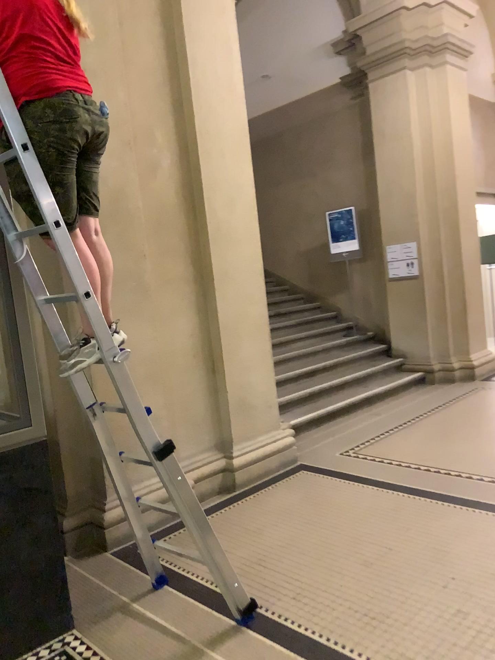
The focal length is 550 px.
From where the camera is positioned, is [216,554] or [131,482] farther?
[131,482]

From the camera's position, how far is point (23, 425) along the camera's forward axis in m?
2.53

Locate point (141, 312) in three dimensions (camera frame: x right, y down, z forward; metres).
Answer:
(-0.72, -0.11, 3.70)

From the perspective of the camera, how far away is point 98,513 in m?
3.53

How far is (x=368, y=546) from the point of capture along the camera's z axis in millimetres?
3045

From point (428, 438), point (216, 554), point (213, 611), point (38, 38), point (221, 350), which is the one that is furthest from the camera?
point (428, 438)

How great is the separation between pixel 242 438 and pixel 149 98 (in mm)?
2620

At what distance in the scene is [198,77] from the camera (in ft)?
13.4

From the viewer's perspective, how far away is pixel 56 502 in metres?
2.59

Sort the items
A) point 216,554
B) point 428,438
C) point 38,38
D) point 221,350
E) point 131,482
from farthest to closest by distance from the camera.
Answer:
point 428,438
point 221,350
point 131,482
point 216,554
point 38,38

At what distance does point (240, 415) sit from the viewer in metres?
4.33

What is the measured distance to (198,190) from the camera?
4.11 m

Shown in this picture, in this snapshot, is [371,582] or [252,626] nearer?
[252,626]

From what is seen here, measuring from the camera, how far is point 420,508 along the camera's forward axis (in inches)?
136

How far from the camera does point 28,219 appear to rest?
85.4 inches

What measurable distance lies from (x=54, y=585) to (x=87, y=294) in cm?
143

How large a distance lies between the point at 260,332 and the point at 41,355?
7.15 feet

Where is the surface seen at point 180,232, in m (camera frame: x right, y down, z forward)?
(-0.50, -0.70, 4.02)

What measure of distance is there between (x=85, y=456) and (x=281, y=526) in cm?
131

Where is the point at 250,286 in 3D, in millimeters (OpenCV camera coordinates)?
(13, -334, 4371)

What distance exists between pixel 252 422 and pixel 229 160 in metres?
2.06

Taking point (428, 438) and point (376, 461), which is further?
point (428, 438)

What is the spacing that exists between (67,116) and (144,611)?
2248mm
